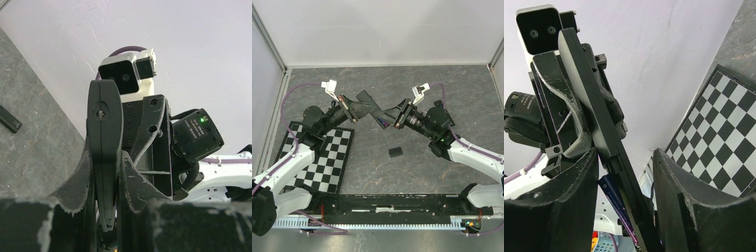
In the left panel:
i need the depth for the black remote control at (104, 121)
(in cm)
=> 9.6 cm
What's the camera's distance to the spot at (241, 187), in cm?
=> 47.6 cm
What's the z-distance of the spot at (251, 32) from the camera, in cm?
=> 69.0 cm
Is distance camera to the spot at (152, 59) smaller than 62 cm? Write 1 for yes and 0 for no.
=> 1
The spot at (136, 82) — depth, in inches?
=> 10.3 in
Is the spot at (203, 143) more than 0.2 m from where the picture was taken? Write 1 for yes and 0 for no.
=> 1
